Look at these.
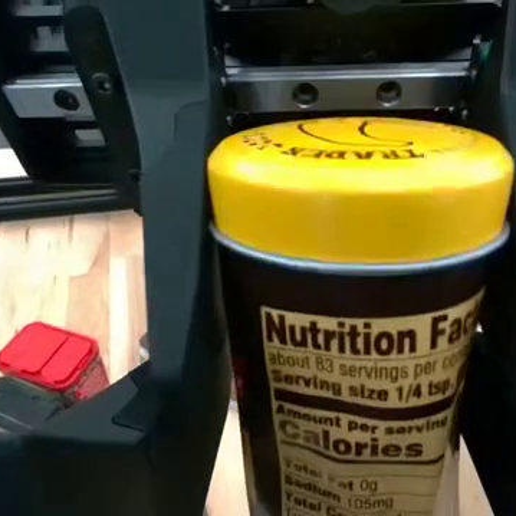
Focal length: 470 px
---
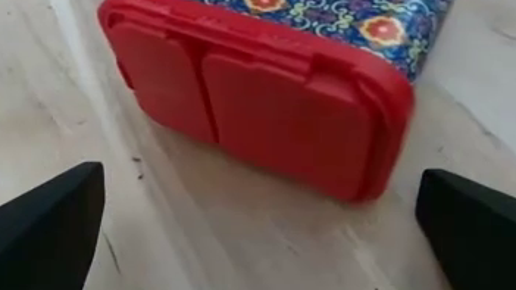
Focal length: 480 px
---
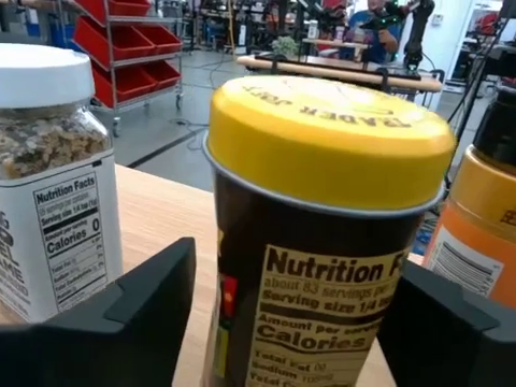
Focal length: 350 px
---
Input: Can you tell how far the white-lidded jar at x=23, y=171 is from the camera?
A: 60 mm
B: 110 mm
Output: B
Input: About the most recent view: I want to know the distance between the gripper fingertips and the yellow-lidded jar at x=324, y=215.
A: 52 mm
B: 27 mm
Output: A
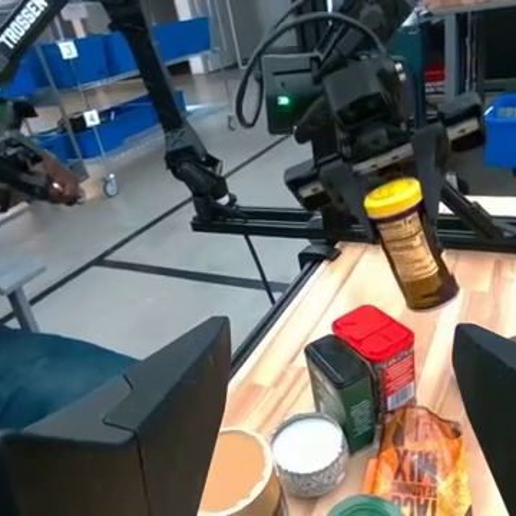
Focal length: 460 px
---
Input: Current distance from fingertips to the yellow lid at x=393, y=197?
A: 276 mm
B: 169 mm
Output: A
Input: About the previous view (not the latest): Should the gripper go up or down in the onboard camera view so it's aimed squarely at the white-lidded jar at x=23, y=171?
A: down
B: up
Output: B
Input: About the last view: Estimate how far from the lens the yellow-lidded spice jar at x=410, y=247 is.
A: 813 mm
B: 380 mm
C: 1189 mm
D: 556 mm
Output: B
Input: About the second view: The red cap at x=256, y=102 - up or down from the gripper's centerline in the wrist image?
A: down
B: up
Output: B
